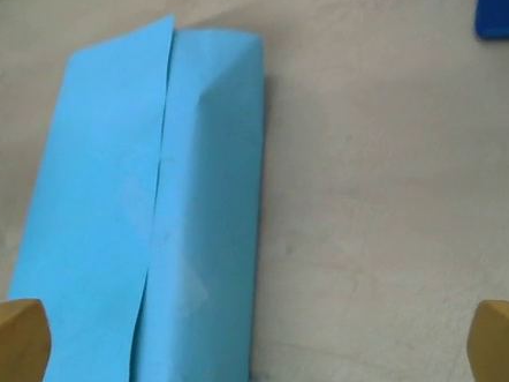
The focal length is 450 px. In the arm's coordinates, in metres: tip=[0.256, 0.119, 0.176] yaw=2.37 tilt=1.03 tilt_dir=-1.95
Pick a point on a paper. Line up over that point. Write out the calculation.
Paper: pixel (146, 195)
Spot straight below the gripper: (442, 352)
Gap right in the picture: about -0.130 m
Gap up in the picture: about 0.082 m
Picture right, in the arm's axes = (cos(yaw), sin(yaw)) = (cos(2.37), sin(2.37)) = (-0.717, 0.697)
Picture up, in the arm's axes = (-sin(yaw), cos(yaw)) = (-0.697, -0.717)
Move = gap right * picture right + gap up * picture up = -0.130 * (-0.717, 0.697) + 0.082 * (-0.697, -0.717) = (0.036, -0.149) m
New position = tip + move = (0.256, 0.119) + (0.036, -0.149) = (0.292, -0.030) m
Length of the move = sqrt(0.036^2 + (-0.149)^2) = 0.153 m
Lined up before moving (within 0.02 m)? 0.153 >= 0.02, so no
